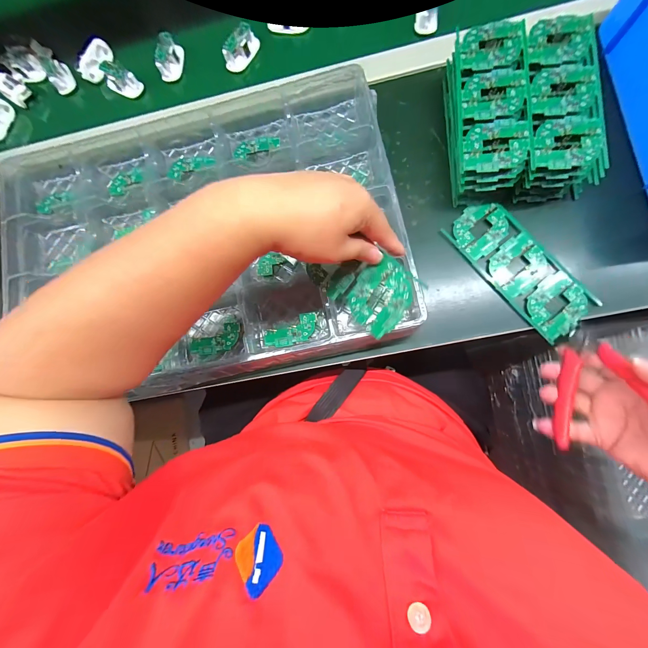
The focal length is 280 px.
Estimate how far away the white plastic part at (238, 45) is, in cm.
38.9
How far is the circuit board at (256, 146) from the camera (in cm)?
35.1
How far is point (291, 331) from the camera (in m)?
0.313
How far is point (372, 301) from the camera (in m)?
0.261
